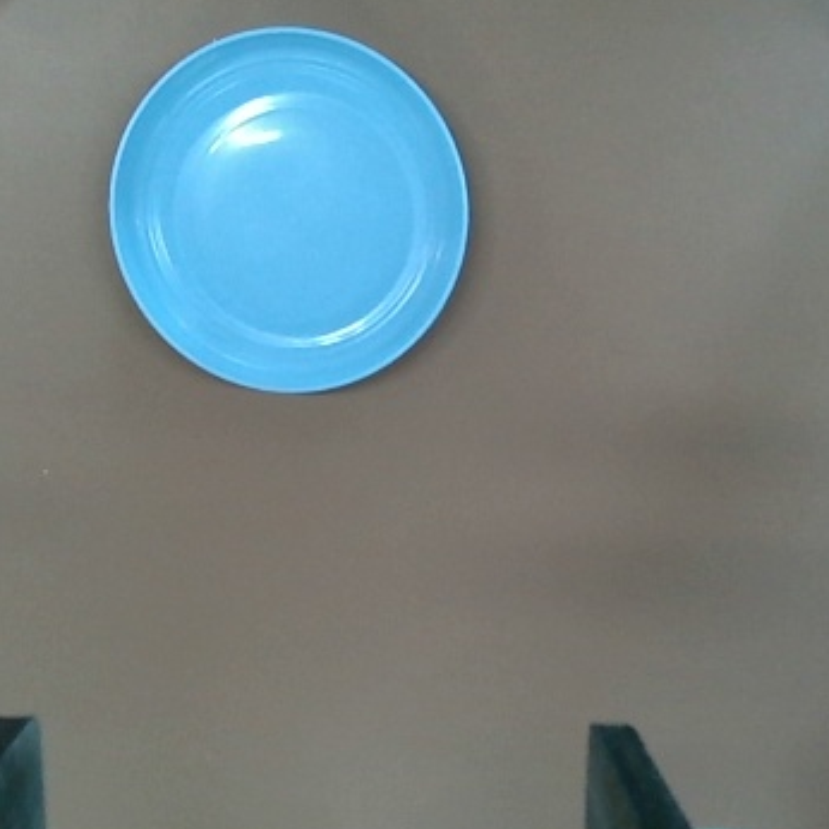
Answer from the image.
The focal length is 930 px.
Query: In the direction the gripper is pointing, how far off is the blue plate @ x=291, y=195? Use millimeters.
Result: 381 millimeters
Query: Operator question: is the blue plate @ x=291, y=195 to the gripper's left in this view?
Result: yes
